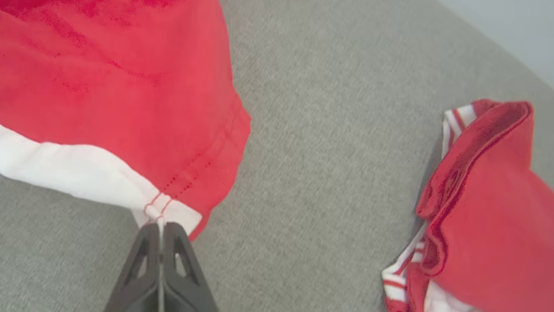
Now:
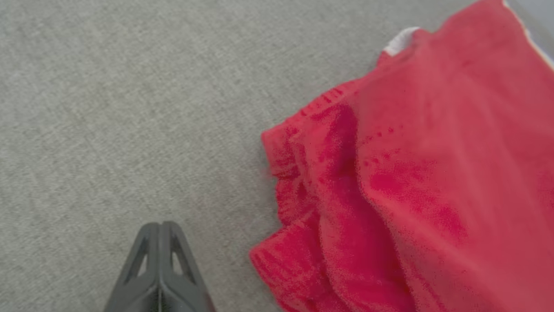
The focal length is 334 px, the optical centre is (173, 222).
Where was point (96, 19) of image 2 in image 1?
out of view
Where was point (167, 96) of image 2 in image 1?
out of view
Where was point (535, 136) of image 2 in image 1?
out of view
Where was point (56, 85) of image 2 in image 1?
out of view
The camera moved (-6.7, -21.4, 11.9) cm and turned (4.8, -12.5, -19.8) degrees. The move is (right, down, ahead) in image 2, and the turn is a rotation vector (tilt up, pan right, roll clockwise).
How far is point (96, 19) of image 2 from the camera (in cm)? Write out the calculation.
Match in image 1: out of view, so can't triangulate
Depth ≈ 15.9 cm
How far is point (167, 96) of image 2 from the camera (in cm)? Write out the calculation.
Match in image 1: out of view, so can't triangulate
Depth ≈ 14.8 cm
